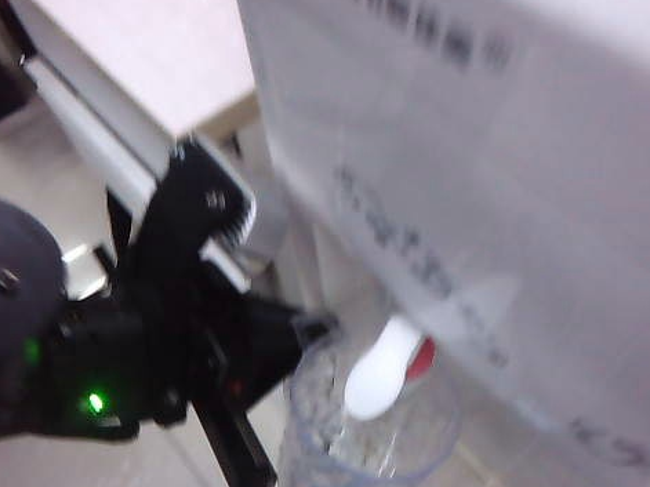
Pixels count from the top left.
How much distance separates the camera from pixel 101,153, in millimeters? Roughly 676 mm.
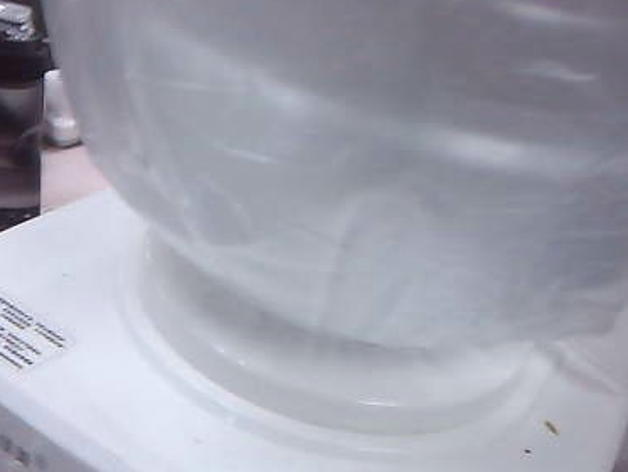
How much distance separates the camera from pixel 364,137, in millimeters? Roughly 212 mm.
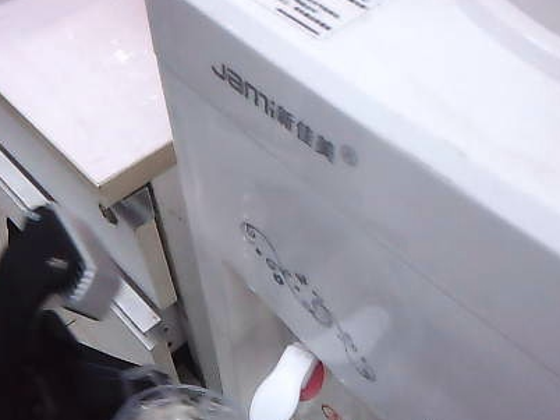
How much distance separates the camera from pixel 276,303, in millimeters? Roughly 295 mm.
